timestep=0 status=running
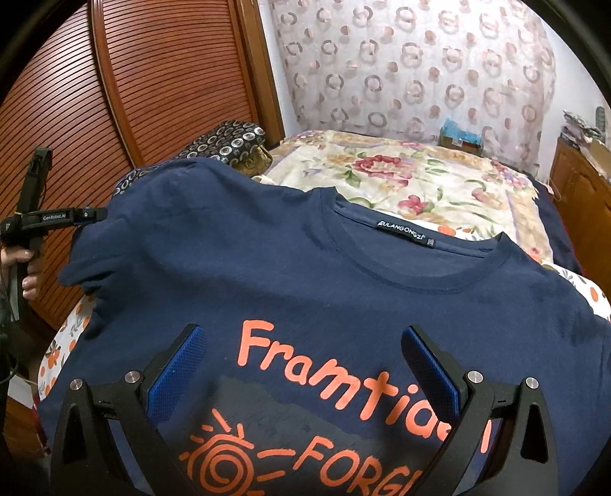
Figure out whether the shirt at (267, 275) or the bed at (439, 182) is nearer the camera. the shirt
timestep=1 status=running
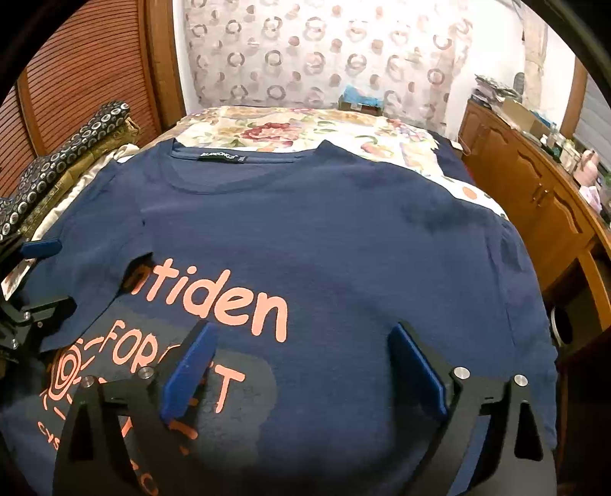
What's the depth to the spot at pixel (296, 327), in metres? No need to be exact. 0.11 m
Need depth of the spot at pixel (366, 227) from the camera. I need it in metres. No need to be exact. 0.16 m
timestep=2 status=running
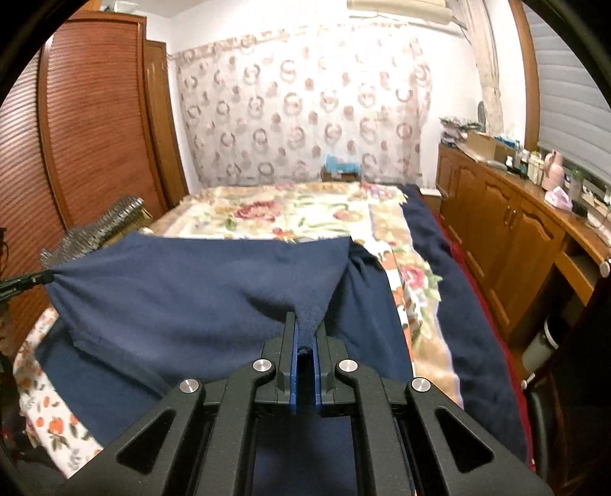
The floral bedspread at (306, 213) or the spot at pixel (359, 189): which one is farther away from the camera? the spot at pixel (359, 189)
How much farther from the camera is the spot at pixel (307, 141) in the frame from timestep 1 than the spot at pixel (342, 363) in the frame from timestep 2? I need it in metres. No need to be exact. 0.71 m
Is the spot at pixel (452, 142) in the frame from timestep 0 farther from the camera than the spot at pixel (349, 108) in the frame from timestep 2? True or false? false
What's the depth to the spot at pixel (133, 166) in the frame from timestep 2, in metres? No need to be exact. 0.94 m
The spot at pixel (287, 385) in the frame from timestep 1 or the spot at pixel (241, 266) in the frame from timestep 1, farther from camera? the spot at pixel (241, 266) in the frame from timestep 1
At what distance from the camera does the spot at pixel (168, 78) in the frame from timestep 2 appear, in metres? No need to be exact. 1.43 m
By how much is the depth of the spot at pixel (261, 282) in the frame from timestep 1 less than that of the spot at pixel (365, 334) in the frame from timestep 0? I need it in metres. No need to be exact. 0.02 m
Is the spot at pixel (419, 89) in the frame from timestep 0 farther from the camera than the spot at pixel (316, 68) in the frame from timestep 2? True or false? false
